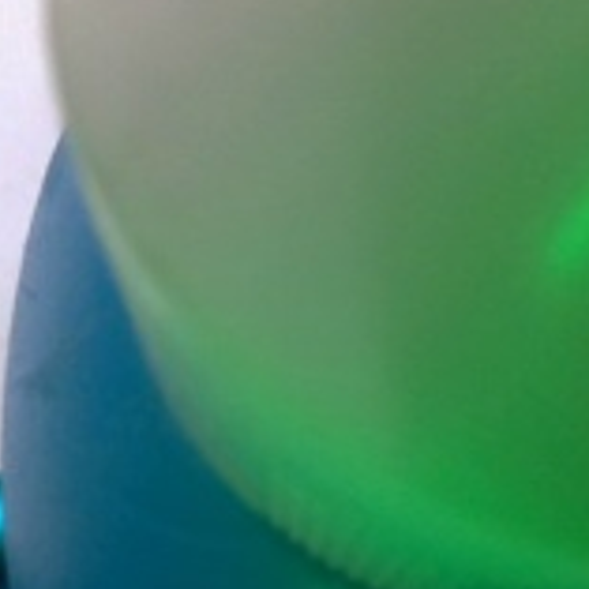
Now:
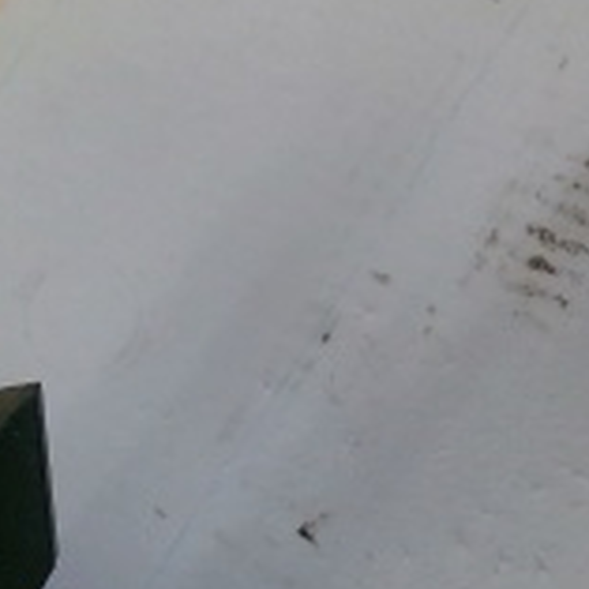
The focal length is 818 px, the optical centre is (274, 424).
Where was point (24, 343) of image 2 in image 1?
out of view
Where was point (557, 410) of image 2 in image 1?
out of view
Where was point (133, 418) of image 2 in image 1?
out of view
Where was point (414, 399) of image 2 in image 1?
out of view
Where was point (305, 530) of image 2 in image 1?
out of view
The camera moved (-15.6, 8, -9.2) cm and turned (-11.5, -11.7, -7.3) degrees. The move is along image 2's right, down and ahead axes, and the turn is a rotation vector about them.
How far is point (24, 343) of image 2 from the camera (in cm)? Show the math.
In image 1: out of view, so can't triangulate
Estimated depth ≈ 33.6 cm
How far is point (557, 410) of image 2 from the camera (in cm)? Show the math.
In image 1: out of view, so can't triangulate
Estimated depth ≈ 30.1 cm
